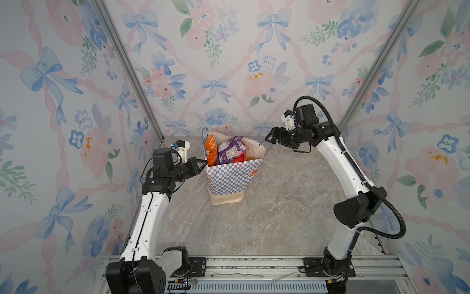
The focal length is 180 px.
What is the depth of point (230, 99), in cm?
105.8
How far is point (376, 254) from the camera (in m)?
0.80
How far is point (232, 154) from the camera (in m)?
0.82
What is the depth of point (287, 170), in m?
1.07
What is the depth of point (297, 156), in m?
1.14
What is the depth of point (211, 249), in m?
0.80
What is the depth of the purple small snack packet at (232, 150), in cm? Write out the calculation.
Edges: (218, 156), (245, 143)
True span ≈ 14.0 cm
Span in pixels = √((245 - 218)² + (156 - 143)²) = 30 px
Depth = focal length × true span / span in pixels = 180 × 14.0 / 30 = 84.0 cm
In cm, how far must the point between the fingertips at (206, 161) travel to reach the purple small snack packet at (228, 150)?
12.6
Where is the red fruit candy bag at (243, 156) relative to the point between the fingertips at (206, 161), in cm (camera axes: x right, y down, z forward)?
15.6, -1.9, 3.8
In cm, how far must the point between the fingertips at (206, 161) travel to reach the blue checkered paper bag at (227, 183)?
13.8
